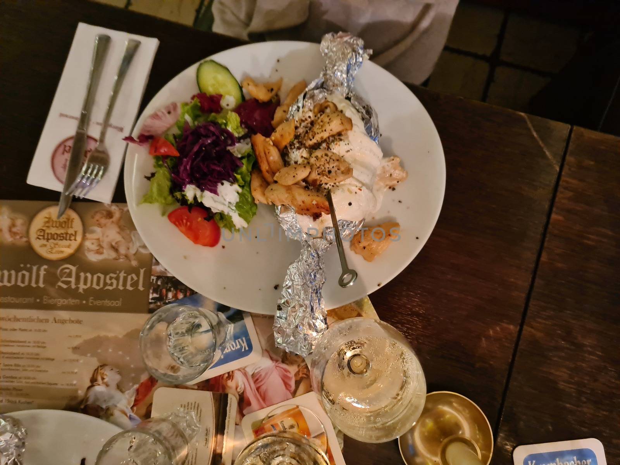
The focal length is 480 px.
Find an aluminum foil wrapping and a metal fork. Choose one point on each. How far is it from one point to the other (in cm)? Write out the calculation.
Aluminum foil wrapping: pixel (310, 265), depth: about 44.6 cm
Metal fork: pixel (100, 150), depth: about 48.6 cm
Gap in the image plane: about 24.3 cm
Depth gap = 48.6 - 44.6 = 4.0 cm
Distance = sqrt(gap in the image plane^2 + depth gap^2) = sqrt(24.3^2 + 4.0^2) = 24.6 cm
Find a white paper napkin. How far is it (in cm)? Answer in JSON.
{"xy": [74, 102], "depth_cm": 49.2}
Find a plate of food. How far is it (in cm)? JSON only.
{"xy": [281, 163], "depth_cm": 45.4}
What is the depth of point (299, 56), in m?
0.480
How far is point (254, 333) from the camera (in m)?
0.475
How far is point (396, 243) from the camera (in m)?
0.457
